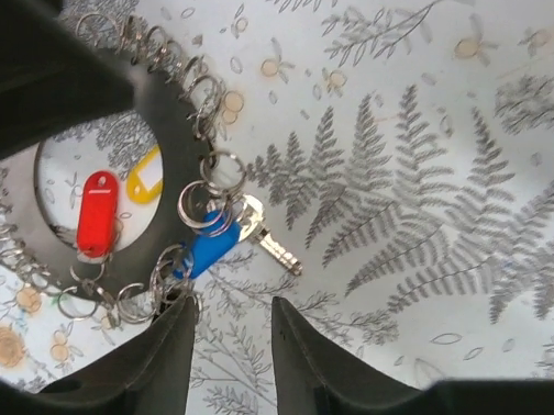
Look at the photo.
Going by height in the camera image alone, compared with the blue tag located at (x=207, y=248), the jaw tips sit lower.
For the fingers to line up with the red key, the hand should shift 7.6 cm to the left.
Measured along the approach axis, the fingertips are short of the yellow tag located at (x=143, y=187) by 10.0 cm.
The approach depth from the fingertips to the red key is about 9.8 cm.
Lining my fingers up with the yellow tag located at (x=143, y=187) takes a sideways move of 5.0 cm to the left.
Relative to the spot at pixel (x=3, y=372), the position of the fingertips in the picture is higher.
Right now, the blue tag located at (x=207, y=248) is 8.6 cm from the gripper tips.
